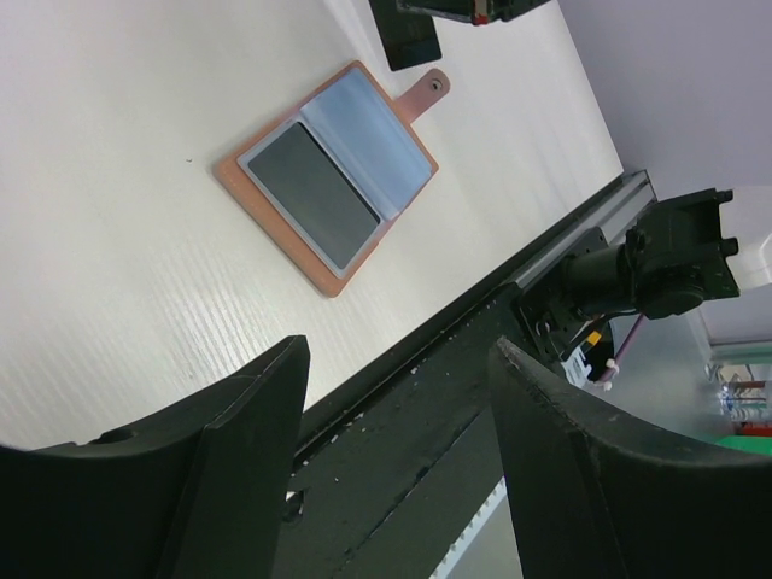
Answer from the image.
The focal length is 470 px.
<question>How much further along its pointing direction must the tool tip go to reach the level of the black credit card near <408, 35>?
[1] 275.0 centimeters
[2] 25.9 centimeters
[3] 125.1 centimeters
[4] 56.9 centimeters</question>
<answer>2</answer>
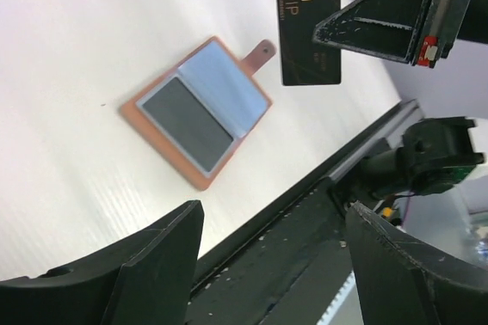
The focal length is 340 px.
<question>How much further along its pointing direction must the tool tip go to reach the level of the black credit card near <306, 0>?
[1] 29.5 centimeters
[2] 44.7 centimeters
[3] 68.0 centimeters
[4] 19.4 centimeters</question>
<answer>4</answer>
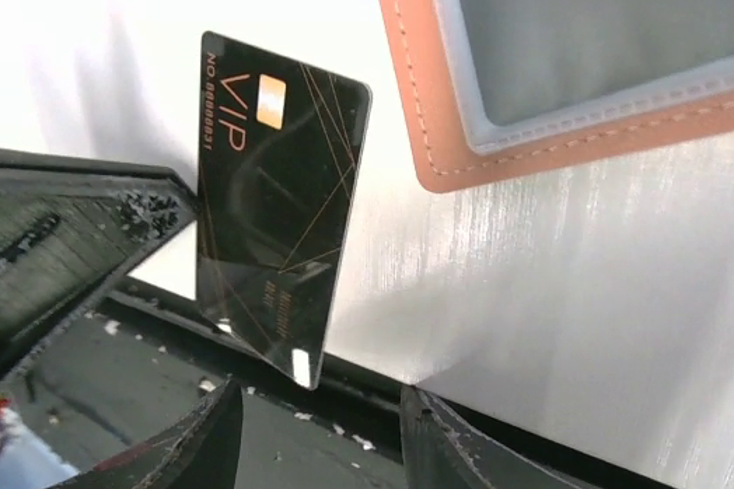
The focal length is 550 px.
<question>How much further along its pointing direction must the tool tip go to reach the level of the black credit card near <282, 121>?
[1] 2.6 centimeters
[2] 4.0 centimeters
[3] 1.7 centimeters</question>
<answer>2</answer>
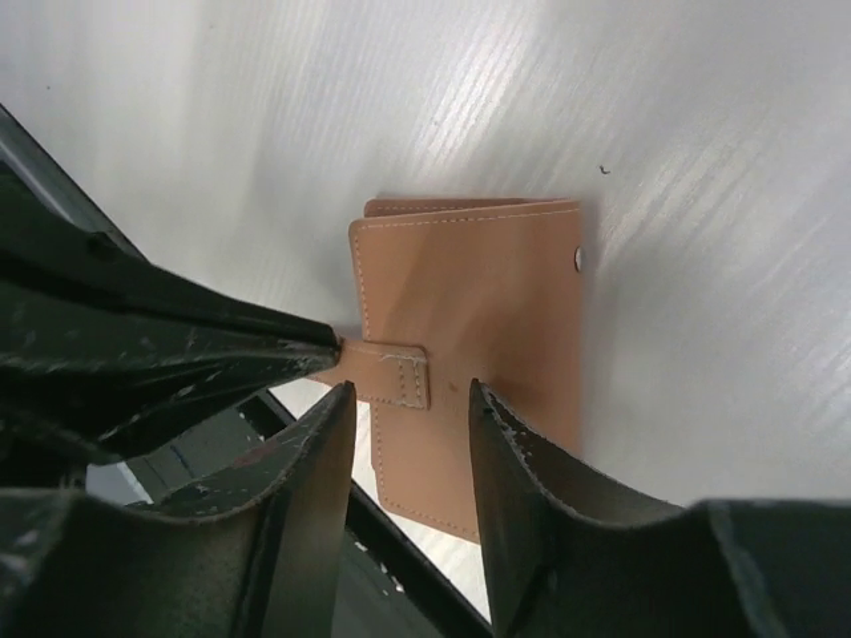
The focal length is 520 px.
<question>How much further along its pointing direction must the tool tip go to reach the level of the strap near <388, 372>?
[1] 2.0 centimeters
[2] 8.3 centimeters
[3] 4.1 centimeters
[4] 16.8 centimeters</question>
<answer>1</answer>
